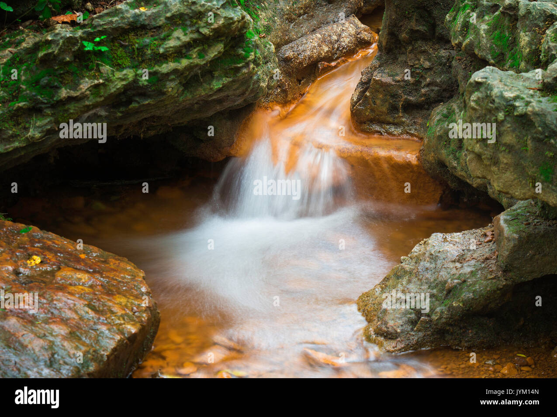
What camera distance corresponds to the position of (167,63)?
195 inches

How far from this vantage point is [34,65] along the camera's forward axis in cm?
452

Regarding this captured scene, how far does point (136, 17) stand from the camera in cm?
473

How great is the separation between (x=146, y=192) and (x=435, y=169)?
4769 millimetres

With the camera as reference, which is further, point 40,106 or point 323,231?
point 323,231

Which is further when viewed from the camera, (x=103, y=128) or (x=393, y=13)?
(x=393, y=13)

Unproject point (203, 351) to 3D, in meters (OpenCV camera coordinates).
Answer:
(-0.66, 1.26, 4.08)

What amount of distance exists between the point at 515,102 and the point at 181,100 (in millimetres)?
3782

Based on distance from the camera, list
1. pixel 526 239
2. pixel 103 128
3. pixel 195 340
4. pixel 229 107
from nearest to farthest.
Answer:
pixel 526 239 < pixel 195 340 < pixel 103 128 < pixel 229 107

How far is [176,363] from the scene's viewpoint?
387 centimetres

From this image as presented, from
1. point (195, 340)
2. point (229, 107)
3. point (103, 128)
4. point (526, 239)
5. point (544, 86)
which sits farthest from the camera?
point (229, 107)

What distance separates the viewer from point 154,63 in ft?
16.1

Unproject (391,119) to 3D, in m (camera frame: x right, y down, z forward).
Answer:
(2.04, -1.61, 8.33)

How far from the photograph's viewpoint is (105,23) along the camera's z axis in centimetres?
464

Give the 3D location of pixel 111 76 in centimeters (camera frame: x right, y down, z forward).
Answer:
(-171, -136, 473)

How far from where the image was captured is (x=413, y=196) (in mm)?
7589

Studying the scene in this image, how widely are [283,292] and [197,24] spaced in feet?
10.3

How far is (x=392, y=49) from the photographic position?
8.33 metres

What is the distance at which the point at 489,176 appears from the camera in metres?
3.26

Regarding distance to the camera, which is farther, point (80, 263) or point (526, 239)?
point (80, 263)

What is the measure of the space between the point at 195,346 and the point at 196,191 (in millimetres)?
4315

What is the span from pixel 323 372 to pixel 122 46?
12.4ft

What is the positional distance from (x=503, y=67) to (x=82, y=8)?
15.8 ft
